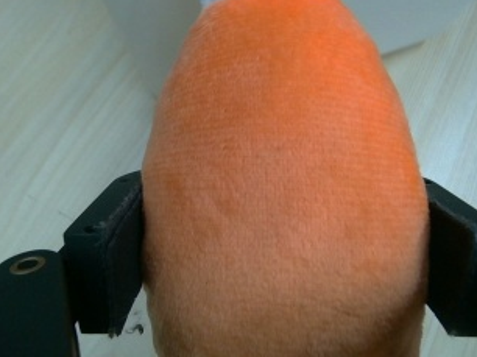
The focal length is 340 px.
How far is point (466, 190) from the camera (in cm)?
23.9
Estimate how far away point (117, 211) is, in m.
0.071
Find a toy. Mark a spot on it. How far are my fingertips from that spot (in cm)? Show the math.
Where the fingertips would meet: pixel (269, 192), depth ~ 11.4 cm
Toy: pixel (284, 176), depth ~ 6.4 cm
Ahead = object depth - fingertip depth = 6.4 - 11.4 = -5.0 cm
Right of the fingertips ~ -0.1 cm
Down from the fingertips ~ -0.6 cm
Straight-line distance = sqrt(ahead**2 + right**2 + down**2) = sqrt((-5.0)**2 + (-0.1)**2 + (-0.6)**2) = 5.0 cm
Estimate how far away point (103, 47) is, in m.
0.272
